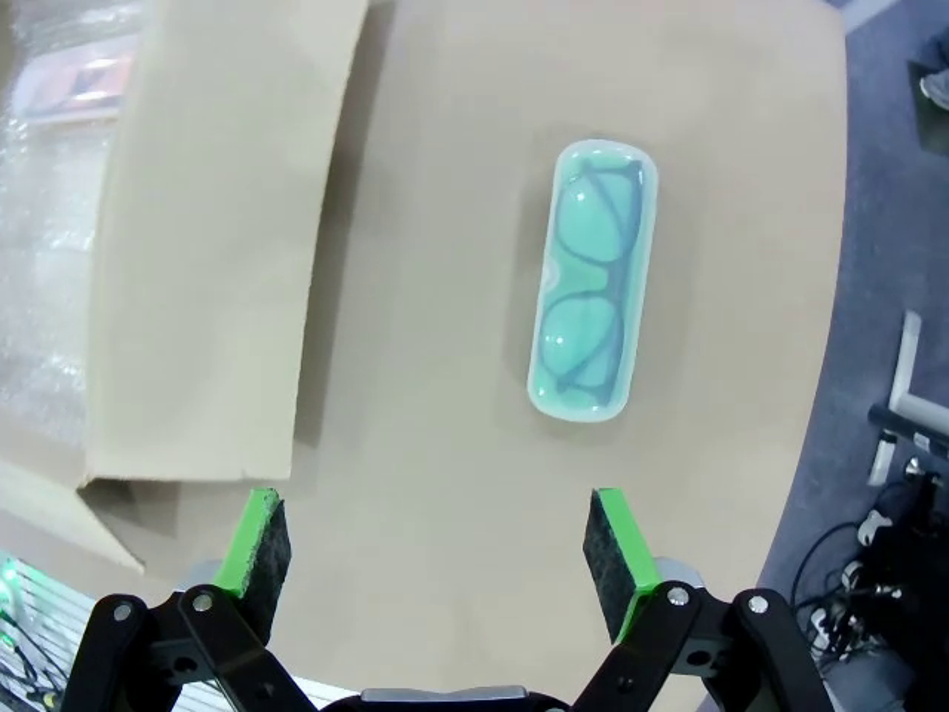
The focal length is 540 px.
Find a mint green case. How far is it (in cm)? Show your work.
Location: (601, 221)
Endpoints: (542, 274), (644, 287)
Size in the image = sqrt((644 - 542)^2 + (287 - 274)^2) = 103 px
Physical size ≈ 5.9 cm
Depth = focal length * physical size / size in the image = 540 * 5.9 / 103 = 30.9 cm
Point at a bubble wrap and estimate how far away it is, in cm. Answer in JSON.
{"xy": [51, 162], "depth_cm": 31.6}
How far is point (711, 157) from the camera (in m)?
0.300
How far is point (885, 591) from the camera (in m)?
0.975
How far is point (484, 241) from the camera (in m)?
0.316
